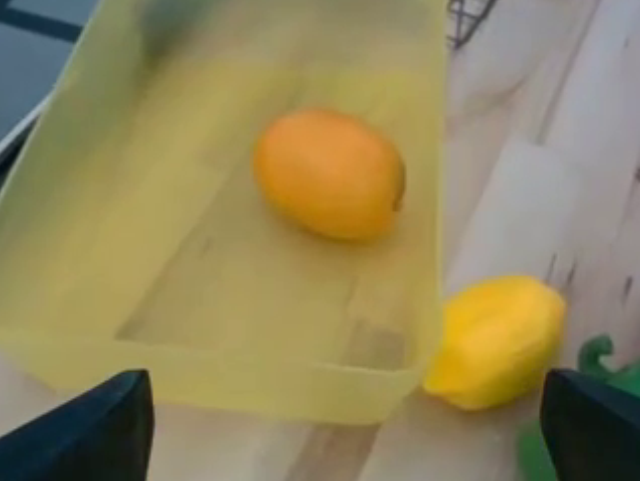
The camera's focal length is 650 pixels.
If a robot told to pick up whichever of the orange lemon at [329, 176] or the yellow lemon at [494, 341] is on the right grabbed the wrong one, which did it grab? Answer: The orange lemon
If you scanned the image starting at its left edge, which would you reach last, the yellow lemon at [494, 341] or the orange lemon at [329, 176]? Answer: The yellow lemon
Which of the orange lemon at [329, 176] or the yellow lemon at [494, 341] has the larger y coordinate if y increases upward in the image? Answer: The orange lemon
